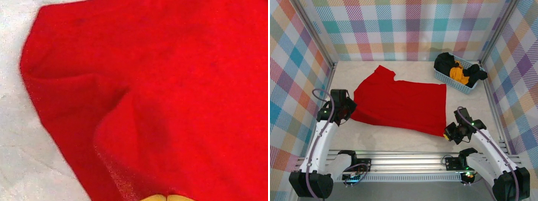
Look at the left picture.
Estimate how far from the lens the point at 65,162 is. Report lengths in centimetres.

25.4 cm

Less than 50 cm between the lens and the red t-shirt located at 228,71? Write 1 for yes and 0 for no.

1

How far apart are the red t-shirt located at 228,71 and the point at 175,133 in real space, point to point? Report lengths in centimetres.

9.6 cm

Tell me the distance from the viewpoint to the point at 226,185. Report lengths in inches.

12.0 in

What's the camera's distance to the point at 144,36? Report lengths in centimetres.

27.9 cm

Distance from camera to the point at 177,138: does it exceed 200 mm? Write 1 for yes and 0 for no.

1

